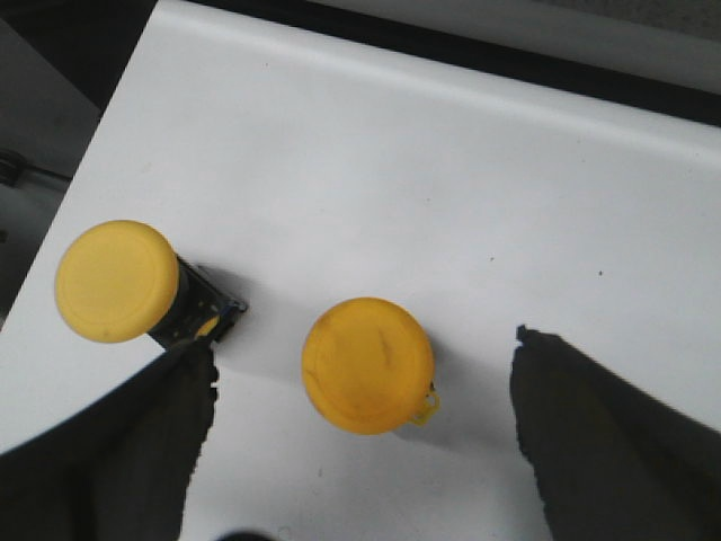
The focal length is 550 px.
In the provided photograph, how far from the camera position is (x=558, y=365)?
100 mm

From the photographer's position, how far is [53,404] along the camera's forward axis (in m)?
0.24

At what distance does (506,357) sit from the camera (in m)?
0.23

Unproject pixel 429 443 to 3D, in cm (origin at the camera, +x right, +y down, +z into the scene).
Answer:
(2.7, 7.8, 21.9)

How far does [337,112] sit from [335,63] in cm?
2.6

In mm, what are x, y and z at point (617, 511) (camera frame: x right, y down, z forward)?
(36, 38, 79)

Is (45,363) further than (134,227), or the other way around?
(45,363)

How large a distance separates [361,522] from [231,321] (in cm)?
9.4

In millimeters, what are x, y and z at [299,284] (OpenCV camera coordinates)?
(-27, 17, 240)

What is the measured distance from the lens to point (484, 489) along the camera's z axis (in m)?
0.21

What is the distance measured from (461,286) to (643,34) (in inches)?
4.70

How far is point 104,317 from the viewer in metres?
0.17

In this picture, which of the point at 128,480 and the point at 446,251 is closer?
the point at 128,480

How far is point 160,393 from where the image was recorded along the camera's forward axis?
0.302 ft

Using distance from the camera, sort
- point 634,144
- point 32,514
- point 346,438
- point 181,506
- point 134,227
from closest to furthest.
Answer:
point 32,514 → point 181,506 → point 134,227 → point 346,438 → point 634,144

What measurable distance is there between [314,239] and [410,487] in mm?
108

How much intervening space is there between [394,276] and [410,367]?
0.09 meters

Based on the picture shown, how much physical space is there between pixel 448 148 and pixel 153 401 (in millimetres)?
191

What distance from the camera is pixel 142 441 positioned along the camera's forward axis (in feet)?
0.28

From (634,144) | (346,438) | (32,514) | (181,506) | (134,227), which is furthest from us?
(634,144)

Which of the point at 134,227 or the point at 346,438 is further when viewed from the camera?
the point at 346,438

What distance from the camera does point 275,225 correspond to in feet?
0.82

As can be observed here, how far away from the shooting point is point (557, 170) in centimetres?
24.4
